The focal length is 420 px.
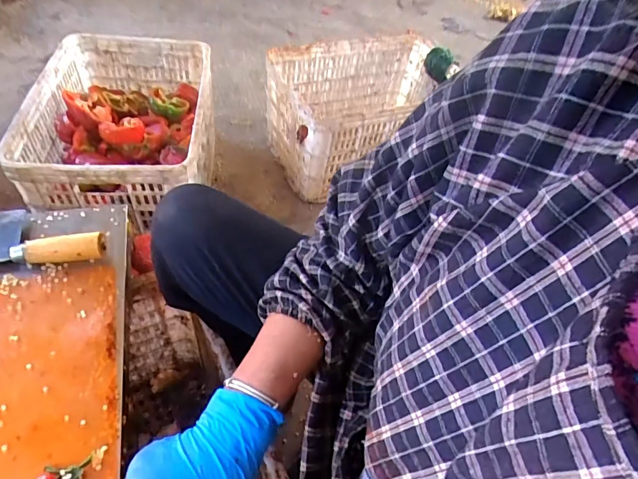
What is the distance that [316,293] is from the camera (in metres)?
0.376

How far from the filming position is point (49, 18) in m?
1.819

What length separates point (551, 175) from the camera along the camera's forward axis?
0.203 metres

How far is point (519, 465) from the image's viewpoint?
17.3cm

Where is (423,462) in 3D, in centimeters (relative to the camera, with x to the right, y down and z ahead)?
(6.6, 14.0, 26.1)

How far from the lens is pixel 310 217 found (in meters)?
1.117

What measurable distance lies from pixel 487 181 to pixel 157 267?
1.301ft

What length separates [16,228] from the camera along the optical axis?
0.534 m

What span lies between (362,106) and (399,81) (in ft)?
0.482

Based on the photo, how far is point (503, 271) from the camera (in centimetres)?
21.4

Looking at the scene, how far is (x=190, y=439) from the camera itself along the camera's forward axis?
12.90 inches

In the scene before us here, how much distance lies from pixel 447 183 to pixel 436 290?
0.066 metres

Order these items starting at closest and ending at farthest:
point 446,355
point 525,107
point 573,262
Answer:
point 573,262 < point 525,107 < point 446,355

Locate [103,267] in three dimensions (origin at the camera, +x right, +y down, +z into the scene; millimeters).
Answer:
(-270, 35, 522)

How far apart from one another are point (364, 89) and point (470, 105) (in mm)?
1254

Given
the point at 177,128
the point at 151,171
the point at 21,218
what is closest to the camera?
the point at 21,218

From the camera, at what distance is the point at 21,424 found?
0.399 meters

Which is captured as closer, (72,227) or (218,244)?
(218,244)

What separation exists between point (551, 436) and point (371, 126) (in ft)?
3.150

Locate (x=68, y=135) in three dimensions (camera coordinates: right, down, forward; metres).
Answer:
(-0.592, -0.244, 0.984)

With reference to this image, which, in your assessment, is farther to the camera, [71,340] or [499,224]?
[71,340]

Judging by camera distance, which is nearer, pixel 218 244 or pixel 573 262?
pixel 573 262

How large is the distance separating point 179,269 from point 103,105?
0.778 m
